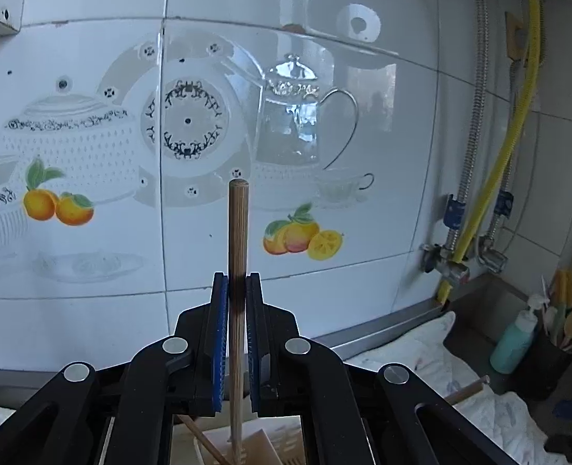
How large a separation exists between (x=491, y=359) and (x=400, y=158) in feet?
1.595

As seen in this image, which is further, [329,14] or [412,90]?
[412,90]

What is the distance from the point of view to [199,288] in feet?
1.034

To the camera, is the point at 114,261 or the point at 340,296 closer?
the point at 114,261

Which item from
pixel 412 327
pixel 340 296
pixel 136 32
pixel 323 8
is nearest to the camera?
pixel 136 32

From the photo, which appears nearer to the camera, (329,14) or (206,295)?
(329,14)

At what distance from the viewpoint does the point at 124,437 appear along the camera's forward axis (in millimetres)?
47

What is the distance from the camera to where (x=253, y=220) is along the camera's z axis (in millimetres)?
311

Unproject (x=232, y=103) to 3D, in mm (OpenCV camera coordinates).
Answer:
(-44, -111, 256)

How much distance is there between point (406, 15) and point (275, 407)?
39.9 cm

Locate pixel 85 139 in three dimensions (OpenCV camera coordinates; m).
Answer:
(-0.159, -0.073, 0.212)

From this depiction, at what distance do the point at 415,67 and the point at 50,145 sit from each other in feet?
1.300

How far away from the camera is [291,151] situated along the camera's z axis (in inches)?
11.79

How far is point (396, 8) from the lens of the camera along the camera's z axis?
286 mm

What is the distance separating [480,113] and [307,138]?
9.79 inches

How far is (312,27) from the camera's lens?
258mm

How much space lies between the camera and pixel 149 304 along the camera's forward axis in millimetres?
298

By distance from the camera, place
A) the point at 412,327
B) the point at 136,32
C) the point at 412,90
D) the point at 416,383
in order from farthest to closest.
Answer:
the point at 412,327, the point at 412,90, the point at 136,32, the point at 416,383

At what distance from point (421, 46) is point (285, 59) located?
0.638 feet

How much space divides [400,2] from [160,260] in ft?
1.281

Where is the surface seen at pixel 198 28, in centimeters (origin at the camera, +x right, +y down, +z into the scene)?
(-6.7, -16.7, 21.6)

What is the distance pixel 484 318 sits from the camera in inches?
24.13

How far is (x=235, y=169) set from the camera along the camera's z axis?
28.2 cm
